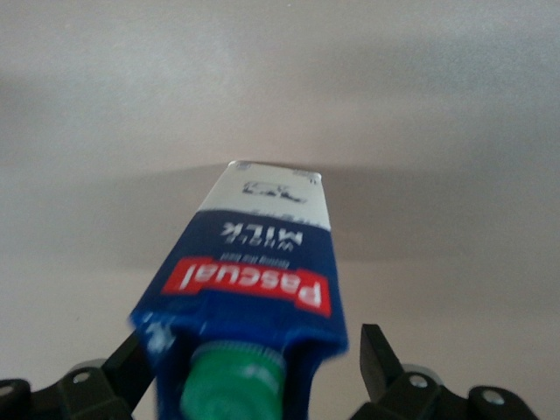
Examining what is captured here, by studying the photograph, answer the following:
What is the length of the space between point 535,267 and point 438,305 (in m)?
0.09

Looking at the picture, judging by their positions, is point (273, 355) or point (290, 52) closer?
point (273, 355)

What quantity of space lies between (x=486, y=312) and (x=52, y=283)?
40.8cm

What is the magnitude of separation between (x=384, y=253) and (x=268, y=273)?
19.7cm

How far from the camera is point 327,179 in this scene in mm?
270

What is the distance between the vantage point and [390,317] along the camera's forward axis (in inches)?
12.60

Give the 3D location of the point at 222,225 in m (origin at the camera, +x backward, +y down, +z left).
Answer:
(-0.152, 0.005, 0.027)

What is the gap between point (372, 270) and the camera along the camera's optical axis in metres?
0.30

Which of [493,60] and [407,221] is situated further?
[407,221]

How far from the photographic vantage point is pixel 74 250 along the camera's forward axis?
0.991 ft

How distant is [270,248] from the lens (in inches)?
5.42

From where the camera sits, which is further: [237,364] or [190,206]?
[190,206]

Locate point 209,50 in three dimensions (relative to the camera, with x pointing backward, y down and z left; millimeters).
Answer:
(-237, -115, 51)

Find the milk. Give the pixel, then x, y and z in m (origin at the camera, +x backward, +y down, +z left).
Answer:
(262,262), at (-0.127, 0.018, 0.008)

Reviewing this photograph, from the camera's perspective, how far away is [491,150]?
0.26 metres

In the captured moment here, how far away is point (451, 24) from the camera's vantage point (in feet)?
0.74

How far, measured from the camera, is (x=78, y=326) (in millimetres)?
336

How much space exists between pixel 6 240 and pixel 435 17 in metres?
0.39
